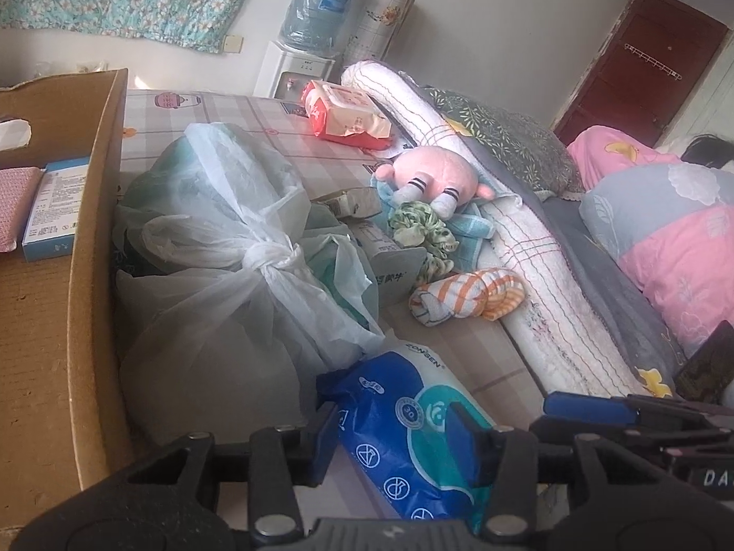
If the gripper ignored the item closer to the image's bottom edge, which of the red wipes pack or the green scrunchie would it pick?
the red wipes pack
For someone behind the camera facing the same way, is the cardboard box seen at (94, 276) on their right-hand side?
no
